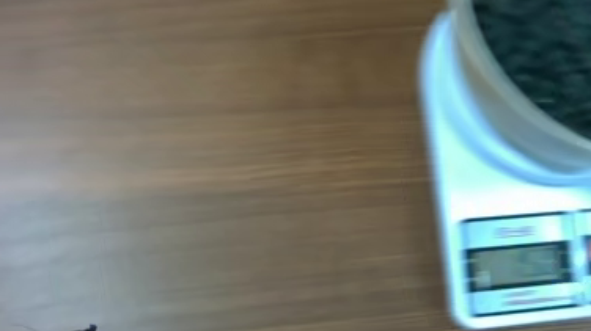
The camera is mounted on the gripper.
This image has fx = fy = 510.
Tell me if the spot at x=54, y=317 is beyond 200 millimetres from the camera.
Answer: Yes
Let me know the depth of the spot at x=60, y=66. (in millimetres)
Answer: 339
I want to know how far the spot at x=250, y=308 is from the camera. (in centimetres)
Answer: 29.3
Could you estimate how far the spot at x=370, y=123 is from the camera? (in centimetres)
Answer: 32.5
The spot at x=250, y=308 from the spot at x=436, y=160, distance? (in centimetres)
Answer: 13.8
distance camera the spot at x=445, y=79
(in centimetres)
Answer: 29.2
